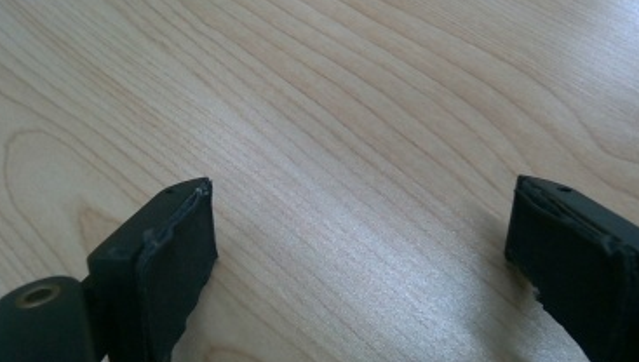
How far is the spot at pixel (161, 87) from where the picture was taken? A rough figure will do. 136mm.
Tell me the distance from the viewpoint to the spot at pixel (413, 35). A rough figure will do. 143mm.
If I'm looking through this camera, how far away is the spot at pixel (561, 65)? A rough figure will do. 133mm.
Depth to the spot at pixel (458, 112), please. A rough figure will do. 125mm.
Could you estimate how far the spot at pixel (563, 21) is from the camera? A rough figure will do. 143mm.
